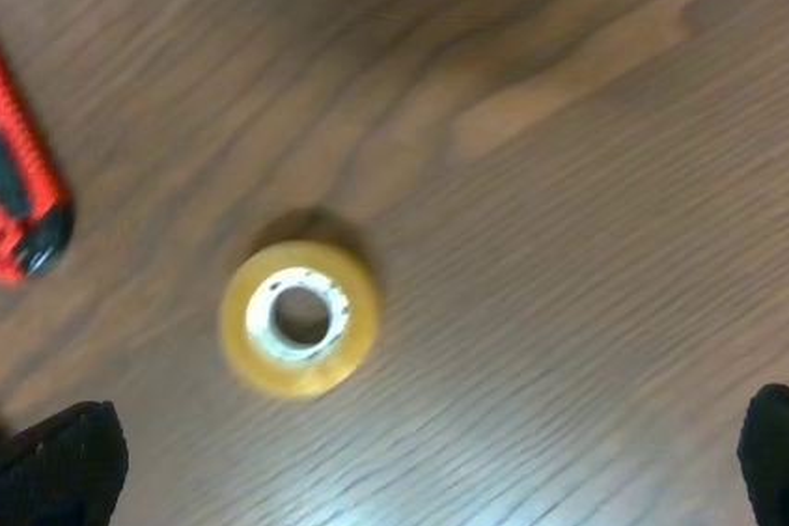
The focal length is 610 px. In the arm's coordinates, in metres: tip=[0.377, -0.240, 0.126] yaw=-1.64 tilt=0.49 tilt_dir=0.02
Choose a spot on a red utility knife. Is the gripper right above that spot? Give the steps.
Red utility knife: pixel (25, 209)
Going straight down, the gripper lands at: (428, 338)
Offset right in the image ≈ -0.155 m
Offset up in the image ≈ 0.047 m
Image right, in the arm's axes = (cos(yaw), sin(yaw)) = (cos(-1.64), sin(-1.64)) = (-0.069, -0.998)
Image up, in the arm's axes = (-sin(yaw), cos(yaw)) = (0.998, -0.069)
Move = offset right × image right + offset up × image up = -0.155 × (-0.069, -0.998) + 0.047 × (0.998, -0.069) = (0.058, 0.151) m
Target = tip + move = (0.377, -0.240) + (0.058, 0.151) = (0.435, -0.089) m
Distance to move = √(0.058² + 0.151²) = 0.162 m
Lined up (within 0.02 m)? 0.162 ≥ 0.02, so no
